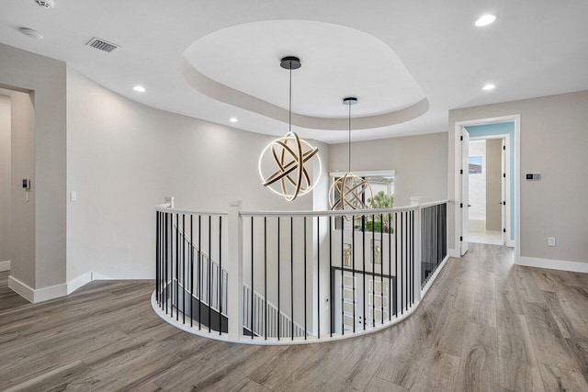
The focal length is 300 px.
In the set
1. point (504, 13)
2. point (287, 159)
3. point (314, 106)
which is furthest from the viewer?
point (287, 159)

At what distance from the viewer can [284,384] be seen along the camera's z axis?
68.9 inches

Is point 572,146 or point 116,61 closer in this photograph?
point 116,61

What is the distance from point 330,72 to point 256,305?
5199 mm

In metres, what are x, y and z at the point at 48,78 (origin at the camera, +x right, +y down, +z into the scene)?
(-2.47, -1.18, 2.97)

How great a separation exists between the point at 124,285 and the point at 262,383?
8.34 ft

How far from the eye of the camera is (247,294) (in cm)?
616

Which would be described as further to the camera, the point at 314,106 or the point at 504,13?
the point at 314,106

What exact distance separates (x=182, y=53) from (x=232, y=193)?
327 cm

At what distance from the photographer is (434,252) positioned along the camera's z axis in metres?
4.22

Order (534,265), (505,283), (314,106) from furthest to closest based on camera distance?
(314,106), (534,265), (505,283)

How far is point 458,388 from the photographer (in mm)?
1697

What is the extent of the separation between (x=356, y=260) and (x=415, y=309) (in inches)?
159

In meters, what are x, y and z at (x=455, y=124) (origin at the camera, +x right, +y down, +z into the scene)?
(2.55, -1.13, 4.68)

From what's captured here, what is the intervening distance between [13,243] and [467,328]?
4671mm

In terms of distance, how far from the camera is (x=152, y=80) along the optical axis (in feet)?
11.3

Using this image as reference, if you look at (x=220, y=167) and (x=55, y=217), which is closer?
(x=55, y=217)

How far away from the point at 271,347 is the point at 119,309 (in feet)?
5.41

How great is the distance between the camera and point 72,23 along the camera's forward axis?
2352 mm

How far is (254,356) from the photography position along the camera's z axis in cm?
203

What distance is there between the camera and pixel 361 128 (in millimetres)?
6098

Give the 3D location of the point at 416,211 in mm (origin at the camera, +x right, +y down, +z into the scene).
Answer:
(1229, 157, 2971)

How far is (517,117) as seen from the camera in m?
4.25
